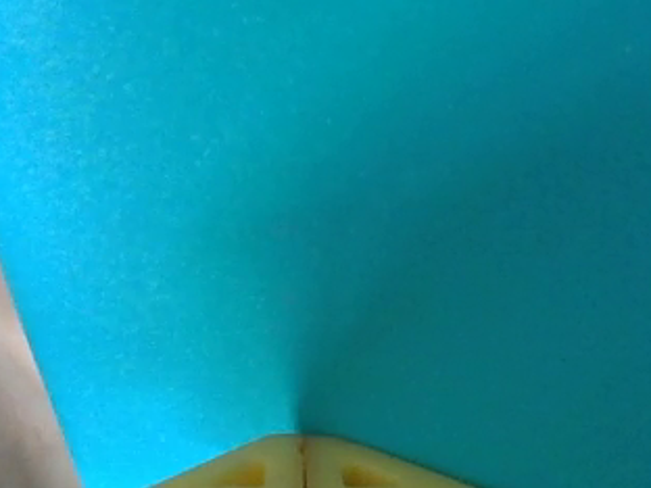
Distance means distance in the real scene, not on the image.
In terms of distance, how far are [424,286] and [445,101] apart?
0.71 inches

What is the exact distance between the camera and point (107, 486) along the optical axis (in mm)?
121

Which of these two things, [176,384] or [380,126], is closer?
[380,126]

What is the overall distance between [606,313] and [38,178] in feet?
0.230

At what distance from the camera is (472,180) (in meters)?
0.069

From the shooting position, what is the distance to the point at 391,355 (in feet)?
0.267

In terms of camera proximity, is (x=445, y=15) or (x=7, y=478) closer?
(x=445, y=15)

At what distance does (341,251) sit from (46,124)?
4.2cm

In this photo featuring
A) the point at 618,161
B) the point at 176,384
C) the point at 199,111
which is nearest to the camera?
the point at 618,161

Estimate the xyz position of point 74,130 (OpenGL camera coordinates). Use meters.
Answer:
(-0.030, 0.013, -0.095)

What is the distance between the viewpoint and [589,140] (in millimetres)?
62

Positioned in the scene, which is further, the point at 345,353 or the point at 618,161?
the point at 345,353

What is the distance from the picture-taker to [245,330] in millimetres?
92

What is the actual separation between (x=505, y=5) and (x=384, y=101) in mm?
14

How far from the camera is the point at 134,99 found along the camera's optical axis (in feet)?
0.287

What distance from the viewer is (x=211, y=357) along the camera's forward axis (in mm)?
97

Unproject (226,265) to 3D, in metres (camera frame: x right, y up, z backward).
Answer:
(-0.011, -0.002, -0.089)

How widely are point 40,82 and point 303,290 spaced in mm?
41

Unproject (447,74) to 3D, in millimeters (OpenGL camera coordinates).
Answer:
(10, 14, -66)

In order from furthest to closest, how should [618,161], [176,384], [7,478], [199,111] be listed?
[7,478] > [176,384] > [199,111] > [618,161]

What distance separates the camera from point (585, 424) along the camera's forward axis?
7.2 cm

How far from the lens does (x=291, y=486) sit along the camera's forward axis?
79 millimetres
